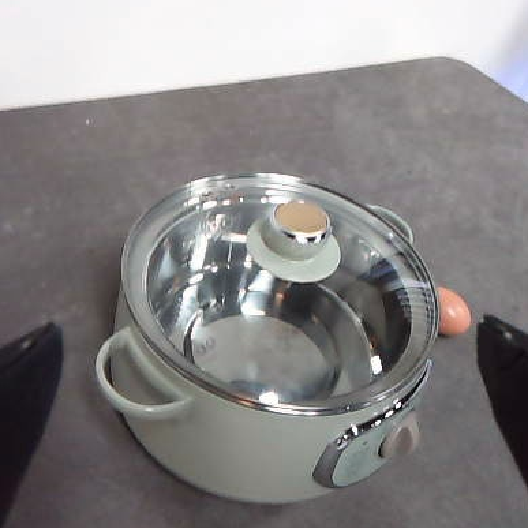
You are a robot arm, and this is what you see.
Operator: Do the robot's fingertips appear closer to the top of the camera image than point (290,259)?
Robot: No.
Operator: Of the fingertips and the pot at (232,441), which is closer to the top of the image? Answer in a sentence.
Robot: The fingertips are closer to the top edge than the pot at (232,441).
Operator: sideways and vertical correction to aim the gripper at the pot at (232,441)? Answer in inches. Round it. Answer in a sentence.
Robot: The horizontal and vertical correction to target the pot at (232,441) is 1 inch to the left and 8 inches down.
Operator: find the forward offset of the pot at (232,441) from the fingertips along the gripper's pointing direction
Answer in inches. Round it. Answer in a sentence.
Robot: Moving straight along its axis, the tool tip reaches the level of the pot at (232,441) after 8 inches.
